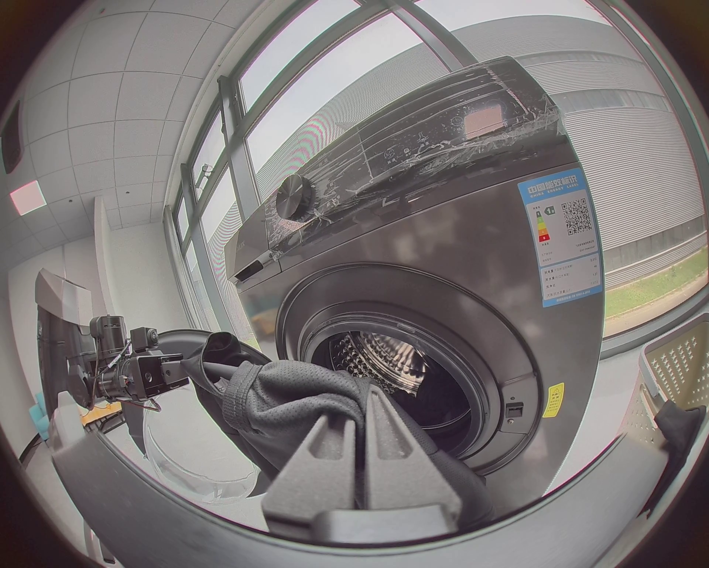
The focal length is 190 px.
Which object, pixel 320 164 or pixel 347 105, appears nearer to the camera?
pixel 320 164

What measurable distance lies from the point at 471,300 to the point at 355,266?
5.00 inches

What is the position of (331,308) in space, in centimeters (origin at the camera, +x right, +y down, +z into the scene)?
(-3.3, 3.5, 26.6)

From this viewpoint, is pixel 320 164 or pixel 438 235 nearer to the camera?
pixel 438 235

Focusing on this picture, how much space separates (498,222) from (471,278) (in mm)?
54

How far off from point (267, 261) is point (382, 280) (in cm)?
19.5

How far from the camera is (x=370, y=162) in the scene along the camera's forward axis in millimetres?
167

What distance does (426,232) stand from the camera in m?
0.17

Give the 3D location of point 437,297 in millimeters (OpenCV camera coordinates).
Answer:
(82, 15, 183)

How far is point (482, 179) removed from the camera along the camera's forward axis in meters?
0.13

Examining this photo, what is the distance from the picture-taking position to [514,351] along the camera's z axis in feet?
0.49

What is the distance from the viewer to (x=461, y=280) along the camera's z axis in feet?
0.53

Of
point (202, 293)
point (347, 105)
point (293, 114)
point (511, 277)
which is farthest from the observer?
point (202, 293)

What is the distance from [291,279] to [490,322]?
259 millimetres

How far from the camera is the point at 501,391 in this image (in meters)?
0.17

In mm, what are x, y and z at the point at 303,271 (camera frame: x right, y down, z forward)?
(-72, -16, 260)

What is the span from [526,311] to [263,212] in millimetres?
362

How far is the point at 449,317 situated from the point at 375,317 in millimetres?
84

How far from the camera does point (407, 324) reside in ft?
0.69

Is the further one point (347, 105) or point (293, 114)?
point (293, 114)

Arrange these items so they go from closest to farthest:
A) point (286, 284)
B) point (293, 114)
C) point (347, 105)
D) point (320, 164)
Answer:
point (320, 164) < point (286, 284) < point (347, 105) < point (293, 114)

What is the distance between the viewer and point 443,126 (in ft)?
0.41

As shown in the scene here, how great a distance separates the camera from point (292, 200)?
21.8cm
